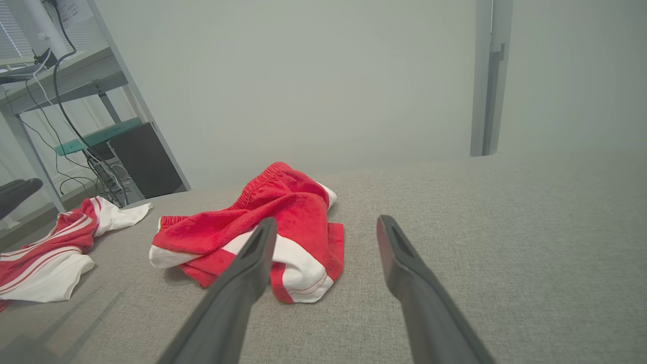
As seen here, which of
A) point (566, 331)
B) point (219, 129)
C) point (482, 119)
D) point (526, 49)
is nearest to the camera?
point (566, 331)

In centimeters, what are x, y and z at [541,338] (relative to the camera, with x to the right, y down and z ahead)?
(14.1, 8.8, 15.5)

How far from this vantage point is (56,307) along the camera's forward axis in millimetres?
294

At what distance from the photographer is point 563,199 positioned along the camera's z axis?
0.849ft

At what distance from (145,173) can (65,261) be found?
139.0cm

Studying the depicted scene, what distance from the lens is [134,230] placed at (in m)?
0.422

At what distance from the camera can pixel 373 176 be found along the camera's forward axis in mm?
407

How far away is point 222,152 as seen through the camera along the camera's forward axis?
0.827m

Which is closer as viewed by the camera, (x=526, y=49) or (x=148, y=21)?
(x=526, y=49)

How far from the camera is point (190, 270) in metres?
0.256

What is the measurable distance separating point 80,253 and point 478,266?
0.528 m

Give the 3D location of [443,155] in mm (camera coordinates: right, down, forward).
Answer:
(330, -131, 683)

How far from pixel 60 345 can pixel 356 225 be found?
337 millimetres

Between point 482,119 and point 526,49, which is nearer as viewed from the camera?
point 526,49

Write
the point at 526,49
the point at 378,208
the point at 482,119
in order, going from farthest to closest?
the point at 482,119 → the point at 526,49 → the point at 378,208

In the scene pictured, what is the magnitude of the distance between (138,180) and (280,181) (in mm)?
1548

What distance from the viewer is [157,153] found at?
1628 mm

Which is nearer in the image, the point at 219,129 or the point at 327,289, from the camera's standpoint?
the point at 327,289

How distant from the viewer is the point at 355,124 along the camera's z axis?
27.06 inches

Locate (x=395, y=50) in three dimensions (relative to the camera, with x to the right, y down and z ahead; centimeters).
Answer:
(17.0, -35.8, 57.8)

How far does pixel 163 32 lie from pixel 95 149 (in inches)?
34.78

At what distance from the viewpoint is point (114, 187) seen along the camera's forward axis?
55.04 inches

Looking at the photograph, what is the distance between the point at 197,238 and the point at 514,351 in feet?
0.928
